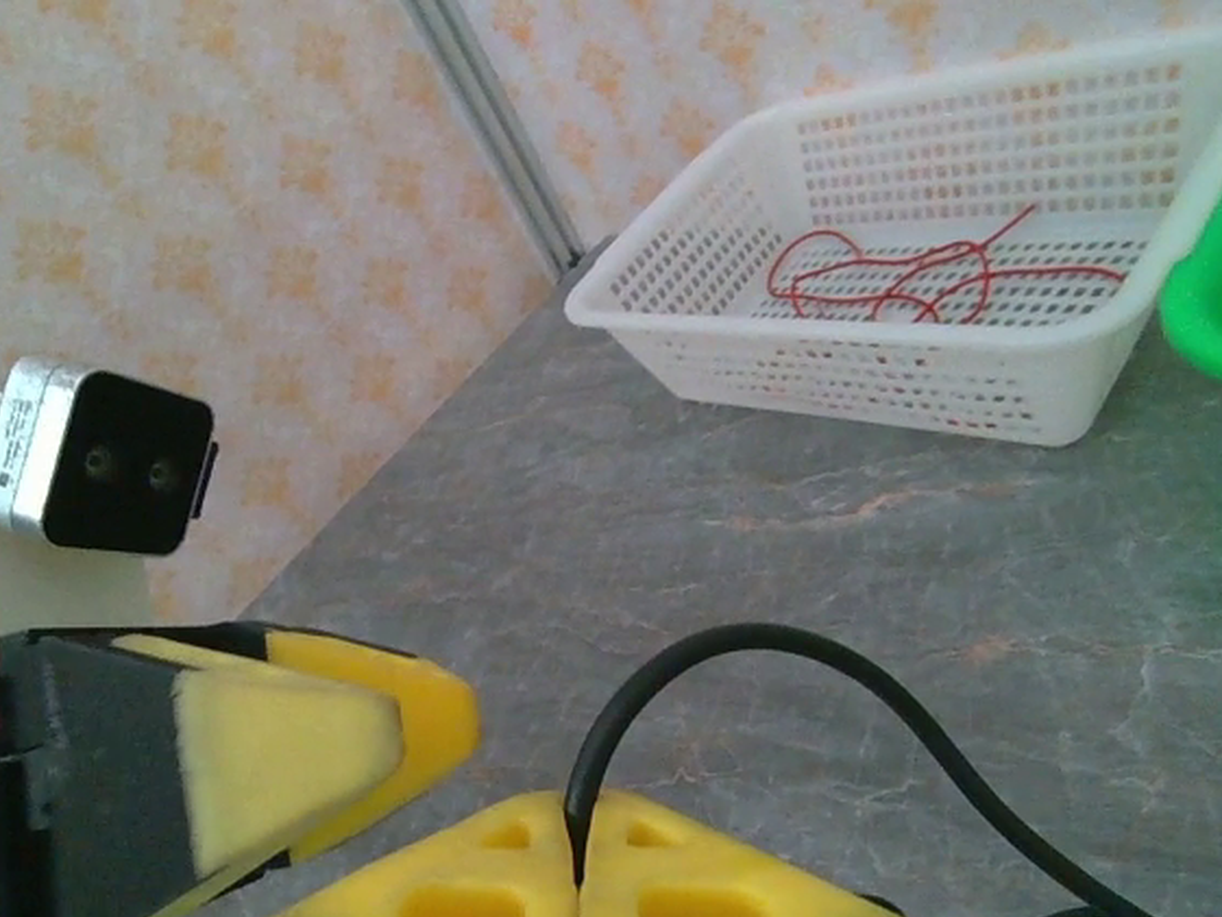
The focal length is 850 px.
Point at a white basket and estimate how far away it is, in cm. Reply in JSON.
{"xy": [1116, 136], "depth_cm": 50.3}
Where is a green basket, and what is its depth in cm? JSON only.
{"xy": [1218, 295], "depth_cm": 34.8}
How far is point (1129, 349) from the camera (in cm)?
41.5
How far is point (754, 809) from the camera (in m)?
0.38
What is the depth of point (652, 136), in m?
0.76
